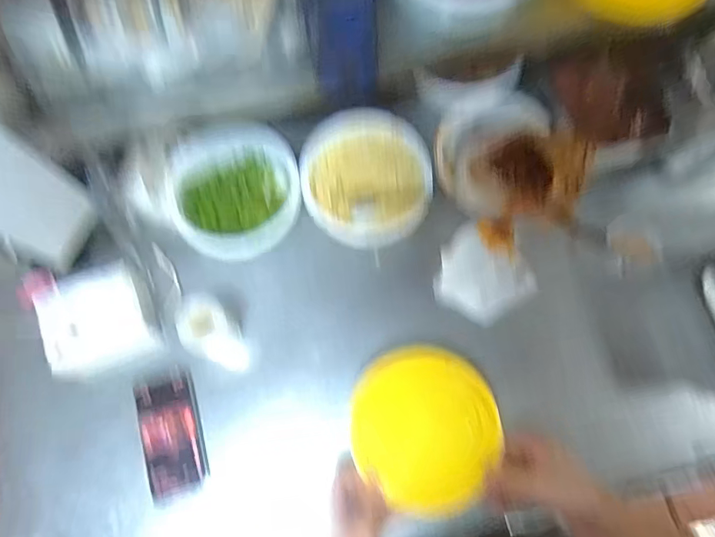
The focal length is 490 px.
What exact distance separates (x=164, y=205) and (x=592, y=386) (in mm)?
600

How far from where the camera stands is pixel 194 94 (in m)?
0.498

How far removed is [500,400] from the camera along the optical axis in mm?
619

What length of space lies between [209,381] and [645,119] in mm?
687

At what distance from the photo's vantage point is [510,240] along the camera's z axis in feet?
2.212

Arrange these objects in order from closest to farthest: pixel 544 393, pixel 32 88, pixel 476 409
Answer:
1. pixel 32 88
2. pixel 476 409
3. pixel 544 393

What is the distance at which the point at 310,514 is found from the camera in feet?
1.981

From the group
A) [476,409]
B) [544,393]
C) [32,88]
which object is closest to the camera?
[32,88]

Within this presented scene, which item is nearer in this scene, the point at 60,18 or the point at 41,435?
the point at 60,18

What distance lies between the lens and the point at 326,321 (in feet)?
2.129

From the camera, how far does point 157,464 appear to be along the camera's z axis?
0.593 metres

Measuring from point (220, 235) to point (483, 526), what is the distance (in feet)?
1.554

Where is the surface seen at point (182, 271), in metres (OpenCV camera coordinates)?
(-0.237, 0.004, 0.664)

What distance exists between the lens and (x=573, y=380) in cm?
62.1

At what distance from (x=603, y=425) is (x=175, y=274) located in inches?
22.90

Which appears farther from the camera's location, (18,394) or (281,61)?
(18,394)

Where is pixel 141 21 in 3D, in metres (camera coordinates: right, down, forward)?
(-0.206, -0.235, 0.468)

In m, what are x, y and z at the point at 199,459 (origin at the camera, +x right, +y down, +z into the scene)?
(-0.191, 0.231, 0.594)

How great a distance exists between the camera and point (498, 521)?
1.736 feet

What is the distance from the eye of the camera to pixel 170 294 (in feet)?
2.176

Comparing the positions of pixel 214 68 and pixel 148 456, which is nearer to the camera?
pixel 214 68

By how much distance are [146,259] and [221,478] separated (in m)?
0.303

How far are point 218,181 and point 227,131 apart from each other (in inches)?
2.83
